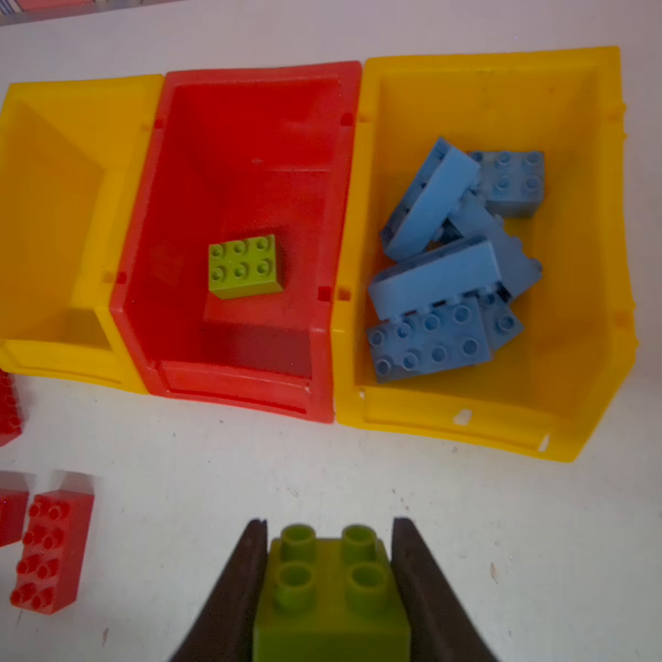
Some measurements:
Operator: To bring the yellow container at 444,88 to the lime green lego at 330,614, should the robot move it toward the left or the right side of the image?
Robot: left
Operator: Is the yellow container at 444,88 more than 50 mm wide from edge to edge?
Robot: Yes
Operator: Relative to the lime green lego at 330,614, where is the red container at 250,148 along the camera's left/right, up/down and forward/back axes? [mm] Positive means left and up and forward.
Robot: [53, 167, 193]
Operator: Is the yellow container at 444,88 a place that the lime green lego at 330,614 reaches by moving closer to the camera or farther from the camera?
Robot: farther
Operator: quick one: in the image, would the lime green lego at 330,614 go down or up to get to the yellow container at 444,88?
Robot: up
